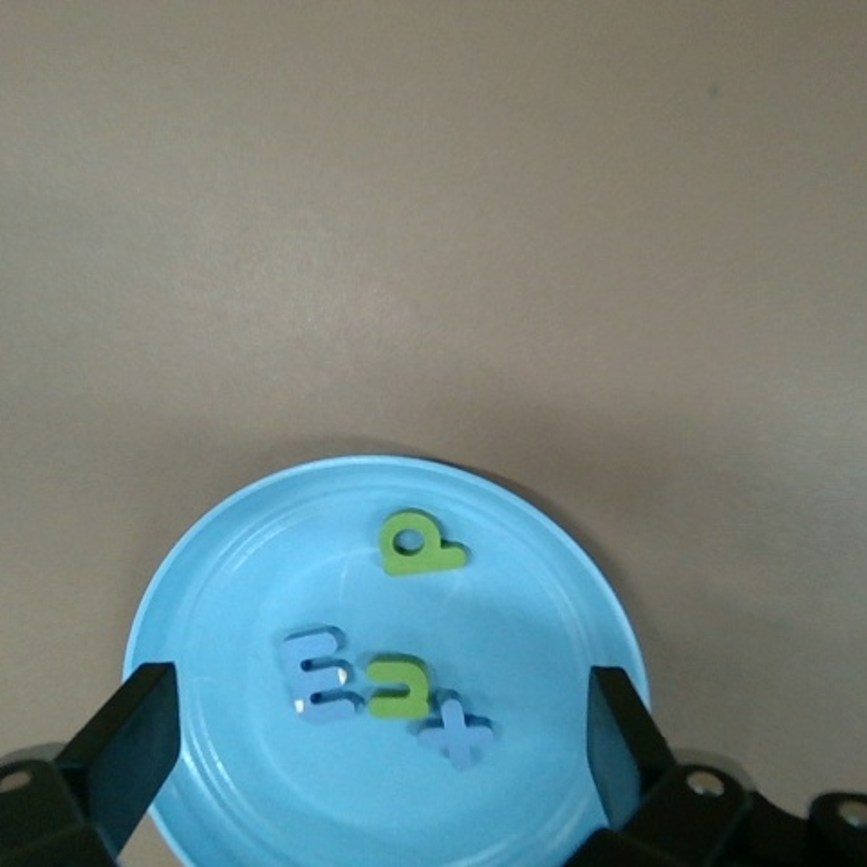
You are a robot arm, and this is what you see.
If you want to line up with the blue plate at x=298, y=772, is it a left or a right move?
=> In the photo, the blue plate at x=298, y=772 is found to the left of the gripper.
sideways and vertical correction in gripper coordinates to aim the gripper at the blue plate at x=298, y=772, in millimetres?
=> The alignment correction needed for the blue plate at x=298, y=772 in the gripper's frame is 43mm left and 85mm down.
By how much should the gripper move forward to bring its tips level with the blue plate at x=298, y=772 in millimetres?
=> The approach depth from the fingertips to the blue plate at x=298, y=772 is about 116mm.
